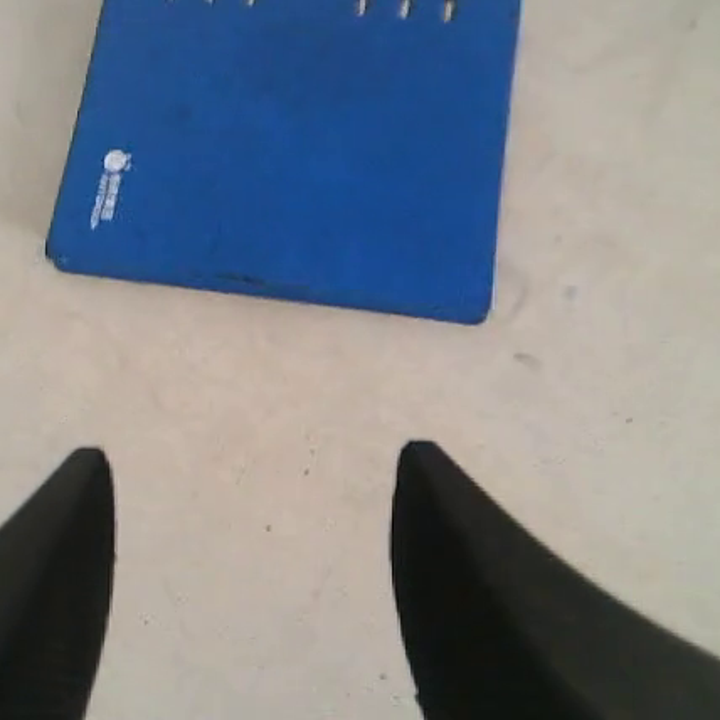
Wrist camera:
how should the end effector move to reach the binder, relative to itself
(Unit: m) Roughly is fine. -> 0.02 metres to the right, 0.01 metres up and 0.26 metres forward
